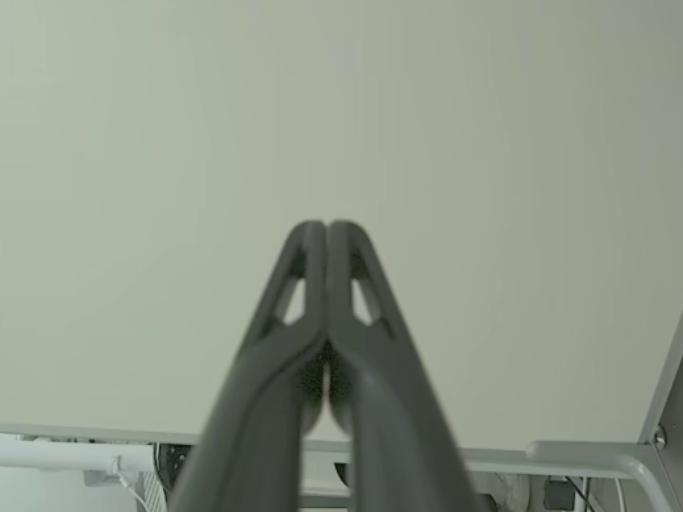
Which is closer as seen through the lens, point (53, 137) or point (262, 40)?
point (262, 40)

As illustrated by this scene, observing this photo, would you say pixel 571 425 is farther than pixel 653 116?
Yes

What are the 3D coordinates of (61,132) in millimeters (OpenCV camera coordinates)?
(-333, -147, 748)

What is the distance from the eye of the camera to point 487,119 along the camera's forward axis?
2.382 ft

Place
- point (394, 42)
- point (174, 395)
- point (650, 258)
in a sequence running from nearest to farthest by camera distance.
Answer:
point (394, 42)
point (650, 258)
point (174, 395)

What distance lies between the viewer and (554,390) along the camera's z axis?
96.2 centimetres

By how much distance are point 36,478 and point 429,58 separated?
0.941 meters

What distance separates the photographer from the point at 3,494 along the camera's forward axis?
3.670 ft

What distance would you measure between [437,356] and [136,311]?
1.398 ft

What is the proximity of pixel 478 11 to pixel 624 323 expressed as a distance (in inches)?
18.89

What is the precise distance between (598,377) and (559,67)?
0.474 meters

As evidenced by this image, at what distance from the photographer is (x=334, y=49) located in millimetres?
686

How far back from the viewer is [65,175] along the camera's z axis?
0.780 meters

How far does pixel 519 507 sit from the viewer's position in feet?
6.618

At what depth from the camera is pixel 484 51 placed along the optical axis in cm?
68.3

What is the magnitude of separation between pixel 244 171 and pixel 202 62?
140 mm

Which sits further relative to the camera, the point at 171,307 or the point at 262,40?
the point at 171,307

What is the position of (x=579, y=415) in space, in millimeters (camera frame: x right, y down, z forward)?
(356, 237, 989)

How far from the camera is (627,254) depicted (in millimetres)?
824

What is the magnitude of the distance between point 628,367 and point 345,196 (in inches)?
19.20

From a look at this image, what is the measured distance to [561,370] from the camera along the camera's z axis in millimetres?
938

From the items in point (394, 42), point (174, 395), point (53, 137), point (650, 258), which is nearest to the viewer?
point (394, 42)

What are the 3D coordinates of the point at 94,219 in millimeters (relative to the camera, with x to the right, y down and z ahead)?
(-317, -48, 815)
